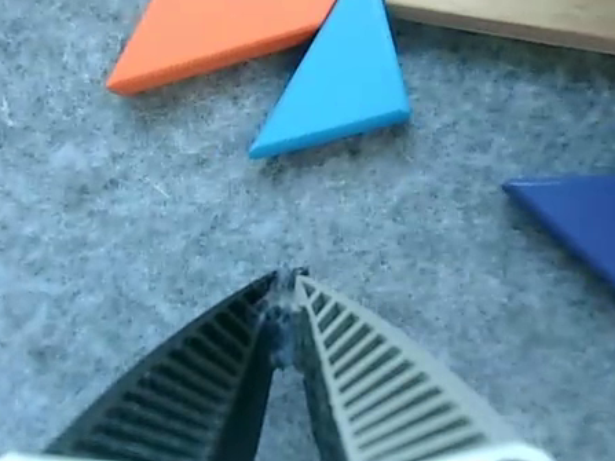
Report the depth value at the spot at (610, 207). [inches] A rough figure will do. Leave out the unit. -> 5
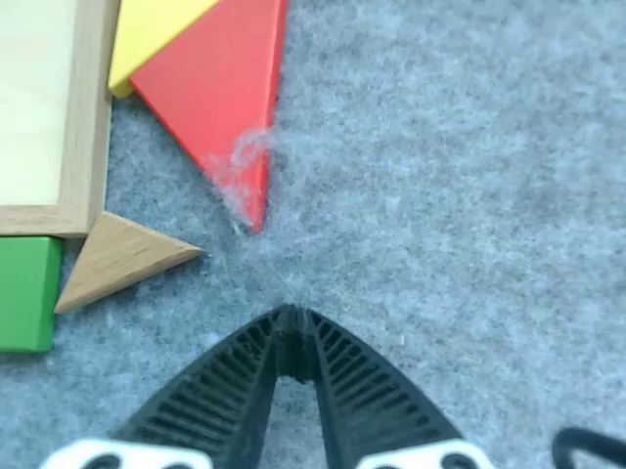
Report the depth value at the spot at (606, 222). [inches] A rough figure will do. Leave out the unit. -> 5
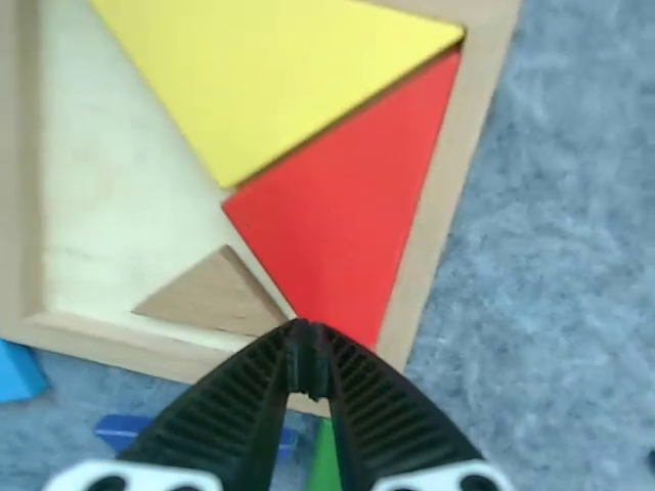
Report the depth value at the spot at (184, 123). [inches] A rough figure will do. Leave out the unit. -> 5
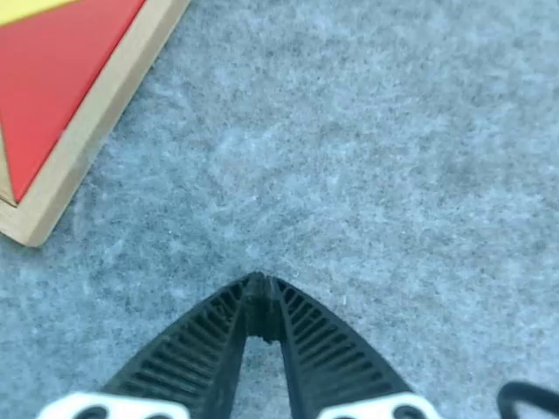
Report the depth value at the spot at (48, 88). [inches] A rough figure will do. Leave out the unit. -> 6
